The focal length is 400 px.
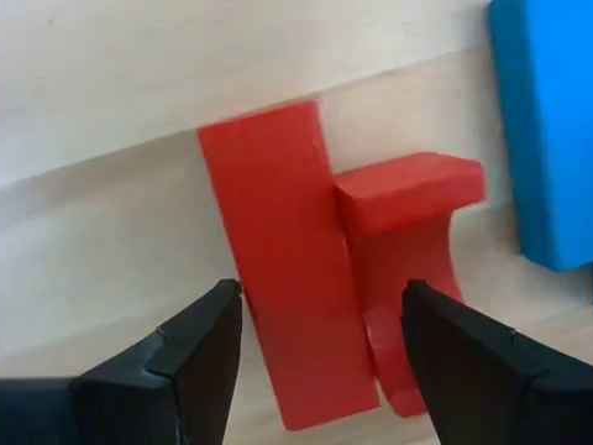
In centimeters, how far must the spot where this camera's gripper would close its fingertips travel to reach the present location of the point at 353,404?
3.3

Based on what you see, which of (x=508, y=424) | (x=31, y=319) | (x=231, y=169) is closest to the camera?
(x=508, y=424)

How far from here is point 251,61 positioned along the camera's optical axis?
0.102m

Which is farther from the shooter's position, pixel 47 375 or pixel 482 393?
pixel 47 375

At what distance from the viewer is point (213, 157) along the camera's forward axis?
3.54 inches

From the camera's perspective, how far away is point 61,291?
0.112m

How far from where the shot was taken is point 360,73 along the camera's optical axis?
4.18 inches

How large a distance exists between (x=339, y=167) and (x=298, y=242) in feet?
0.090

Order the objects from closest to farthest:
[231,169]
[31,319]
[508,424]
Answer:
[508,424] < [231,169] < [31,319]

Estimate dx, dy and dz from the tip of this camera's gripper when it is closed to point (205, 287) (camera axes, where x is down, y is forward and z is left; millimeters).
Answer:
(-1, 8, 34)

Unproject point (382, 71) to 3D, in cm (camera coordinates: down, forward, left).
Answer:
(-4.0, 10.7, -2.3)

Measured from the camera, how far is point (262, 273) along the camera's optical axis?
9.8 centimetres

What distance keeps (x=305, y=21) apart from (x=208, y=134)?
40 millimetres

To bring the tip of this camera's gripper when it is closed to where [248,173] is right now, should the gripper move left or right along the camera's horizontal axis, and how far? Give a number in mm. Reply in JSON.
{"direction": "left", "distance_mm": 18}

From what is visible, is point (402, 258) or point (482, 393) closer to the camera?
point (482, 393)

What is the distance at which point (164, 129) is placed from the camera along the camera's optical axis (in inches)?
4.08

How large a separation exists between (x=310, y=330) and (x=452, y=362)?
0.037 m

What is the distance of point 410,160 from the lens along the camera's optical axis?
109 mm

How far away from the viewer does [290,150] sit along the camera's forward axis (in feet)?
0.301

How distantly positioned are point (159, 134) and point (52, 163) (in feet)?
0.095

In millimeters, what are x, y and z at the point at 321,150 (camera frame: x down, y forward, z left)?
(-17, 93, -6)

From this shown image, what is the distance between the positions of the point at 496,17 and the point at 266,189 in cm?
7.4

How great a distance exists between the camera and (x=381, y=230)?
0.290ft

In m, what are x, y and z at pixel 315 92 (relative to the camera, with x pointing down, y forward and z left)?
(-0.034, 0.106, -0.005)

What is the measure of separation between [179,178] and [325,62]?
4.9cm

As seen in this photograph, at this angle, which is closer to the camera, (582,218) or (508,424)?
(508,424)

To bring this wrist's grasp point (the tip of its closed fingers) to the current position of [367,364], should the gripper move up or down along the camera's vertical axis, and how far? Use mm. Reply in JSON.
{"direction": "down", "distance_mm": 19}
